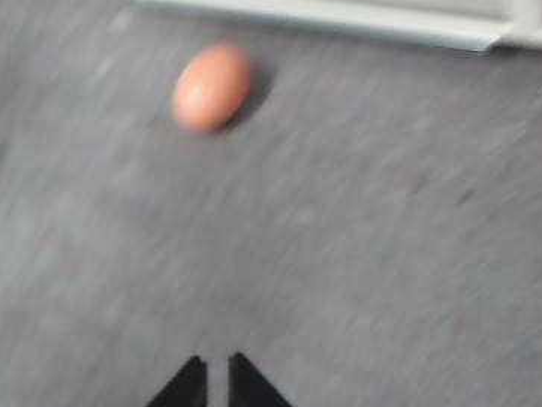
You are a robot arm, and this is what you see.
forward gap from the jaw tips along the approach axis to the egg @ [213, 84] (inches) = 12
